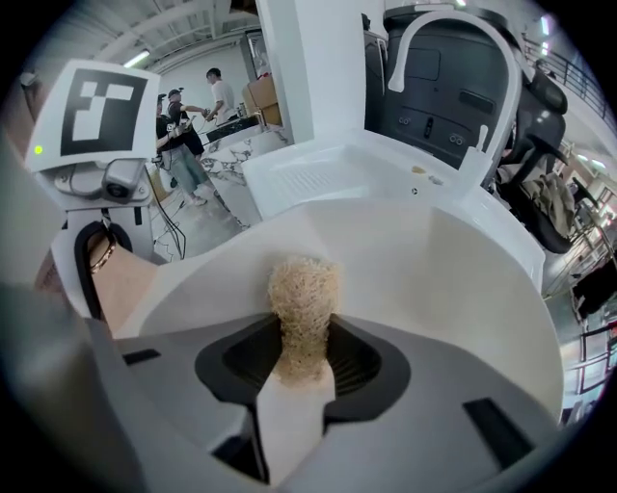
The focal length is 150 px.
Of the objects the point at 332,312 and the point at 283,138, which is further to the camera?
the point at 283,138

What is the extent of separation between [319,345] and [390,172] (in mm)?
433

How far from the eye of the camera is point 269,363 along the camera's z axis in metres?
0.080

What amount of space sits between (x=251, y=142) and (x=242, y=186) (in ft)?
0.813

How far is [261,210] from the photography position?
0.864 feet

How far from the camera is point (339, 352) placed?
76 millimetres

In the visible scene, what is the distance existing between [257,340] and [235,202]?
88.9 cm

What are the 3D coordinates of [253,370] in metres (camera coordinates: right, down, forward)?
(-0.030, 0.072, 0.065)

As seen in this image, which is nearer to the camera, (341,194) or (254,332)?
(254,332)

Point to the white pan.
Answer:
[443, 290]

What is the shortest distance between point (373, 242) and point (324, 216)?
51 mm

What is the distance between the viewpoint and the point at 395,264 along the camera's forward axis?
0.126m

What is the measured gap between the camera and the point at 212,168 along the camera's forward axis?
0.618 metres

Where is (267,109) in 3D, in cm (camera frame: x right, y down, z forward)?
(-35.6, -124.4, 104.8)

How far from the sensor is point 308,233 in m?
0.109

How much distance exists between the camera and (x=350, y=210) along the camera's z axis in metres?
0.107

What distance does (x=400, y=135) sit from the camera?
1.659 feet
